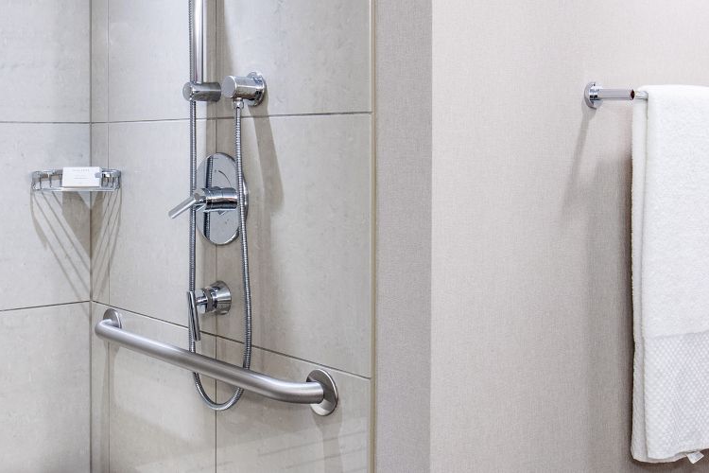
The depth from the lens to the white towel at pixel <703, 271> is 2.06 metres.
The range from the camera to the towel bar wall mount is 1.98 metres.
